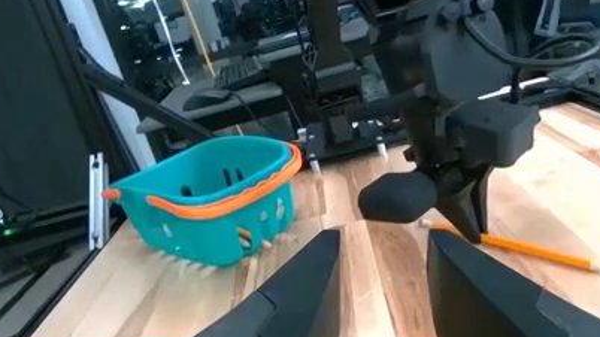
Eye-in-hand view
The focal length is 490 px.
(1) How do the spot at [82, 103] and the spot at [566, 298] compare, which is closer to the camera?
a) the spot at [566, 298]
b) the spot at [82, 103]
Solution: a) the spot at [566, 298]
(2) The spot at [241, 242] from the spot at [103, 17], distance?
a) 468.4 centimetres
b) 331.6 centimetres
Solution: b) 331.6 centimetres
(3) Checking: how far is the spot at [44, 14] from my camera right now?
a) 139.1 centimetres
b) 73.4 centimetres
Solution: b) 73.4 centimetres
